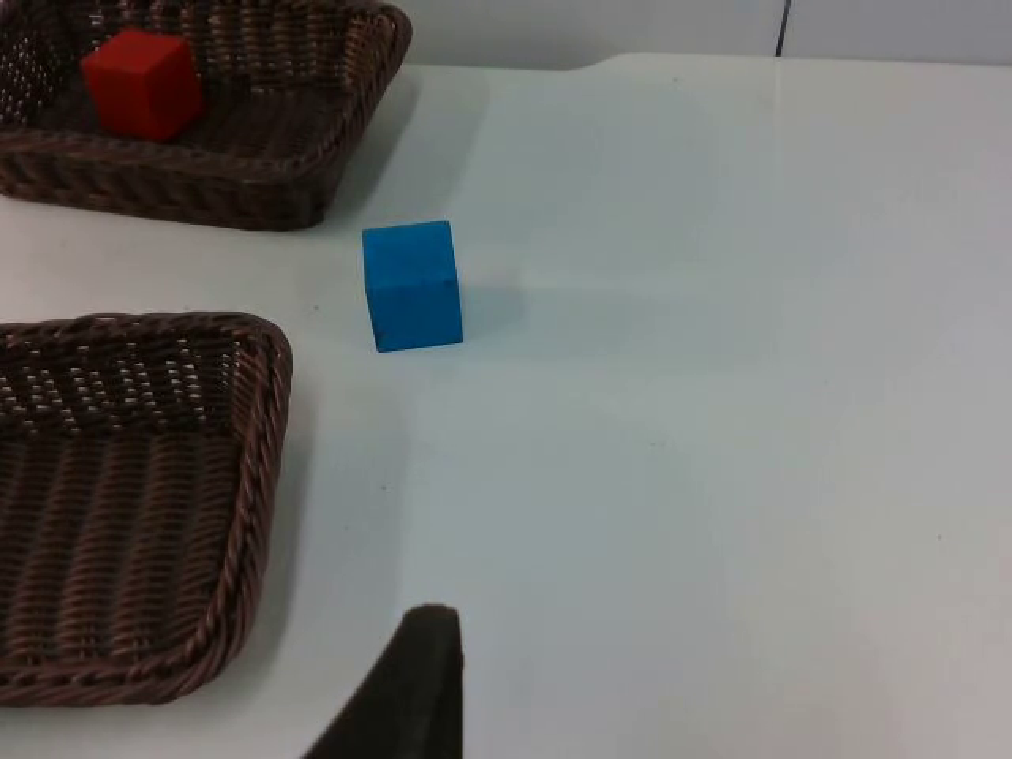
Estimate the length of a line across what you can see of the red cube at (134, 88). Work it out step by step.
Actual size ≈ 6.8 cm
Edges: (94, 102), (194, 68)
Size in the image = √((194 - 94)² + (102 - 68)²) = 106 px
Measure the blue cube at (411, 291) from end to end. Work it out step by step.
Actual size ≈ 6.7 cm
Edges: (403, 225), (419, 347)
Size in the image = √((419 - 403)² + (347 - 225)²) = 123 px
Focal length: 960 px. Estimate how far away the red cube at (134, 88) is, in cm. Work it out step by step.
Depth = focal length × actual size / size in the image = 960 × 6.8 / 106 = 61.6 cm
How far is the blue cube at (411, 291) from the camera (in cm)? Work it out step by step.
Depth = focal length × actual size / size in the image = 960 × 6.7 / 123 = 52.3 cm
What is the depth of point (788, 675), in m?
0.41
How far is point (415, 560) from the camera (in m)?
0.45
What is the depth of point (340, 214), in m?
0.62
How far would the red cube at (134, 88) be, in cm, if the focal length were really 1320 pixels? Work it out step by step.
Depth = focal length × actual size / size in the image = 1320 × 6.8 / 106 = 84.7 cm
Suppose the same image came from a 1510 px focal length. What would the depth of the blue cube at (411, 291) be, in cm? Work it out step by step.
Depth = focal length × actual size / size in the image = 1510 × 6.7 / 123 = 82.3 cm
